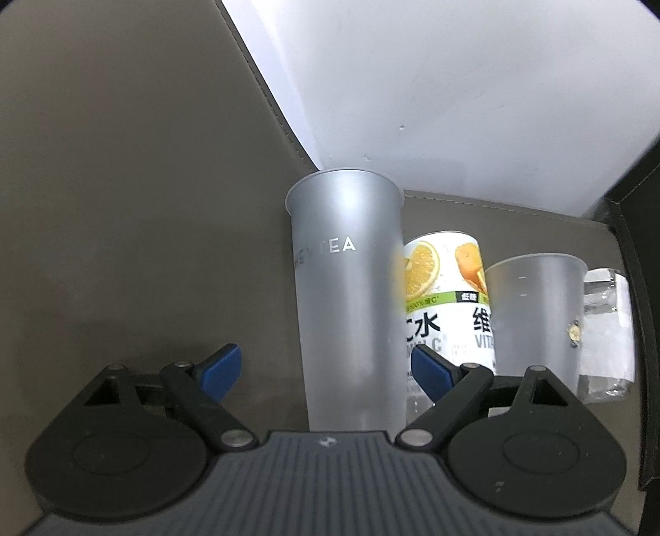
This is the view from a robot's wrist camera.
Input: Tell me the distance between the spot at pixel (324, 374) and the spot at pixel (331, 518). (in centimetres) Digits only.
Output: 11.0
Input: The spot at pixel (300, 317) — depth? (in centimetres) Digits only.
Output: 16.4
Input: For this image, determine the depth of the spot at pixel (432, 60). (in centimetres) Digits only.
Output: 17.7
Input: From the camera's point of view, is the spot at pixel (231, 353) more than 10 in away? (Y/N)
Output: N.
